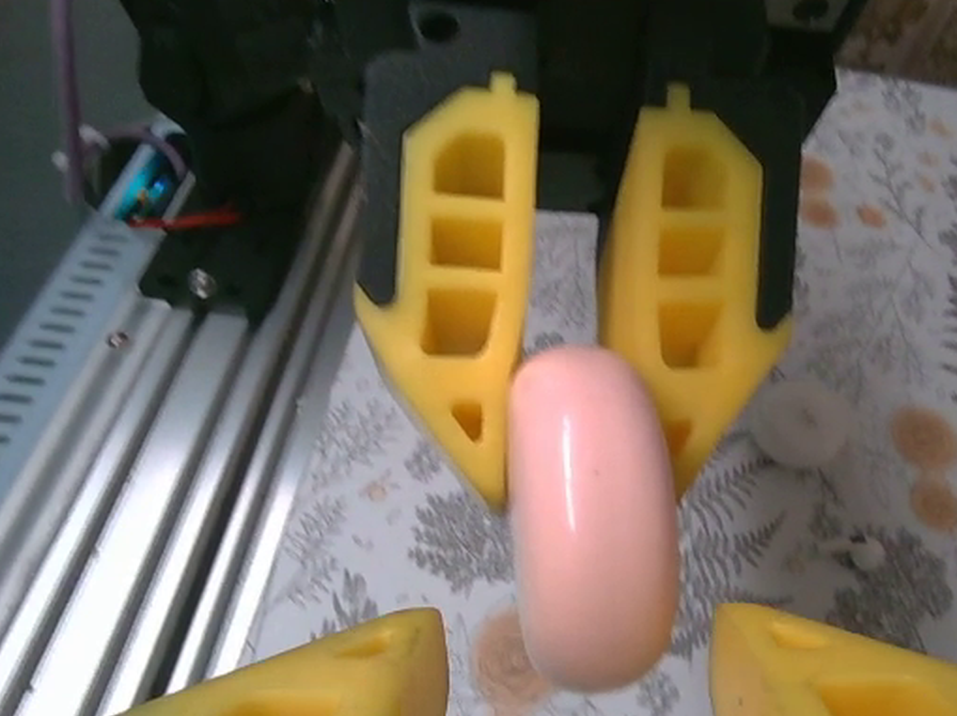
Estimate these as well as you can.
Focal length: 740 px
wrist view, fingers at the case, up or down? Reply in plain English.
Up, in its own frame.
Which way is the case from the fingertips, left or right, and how far in cm? Reply in plain English.
It's 0.1 cm to the right.
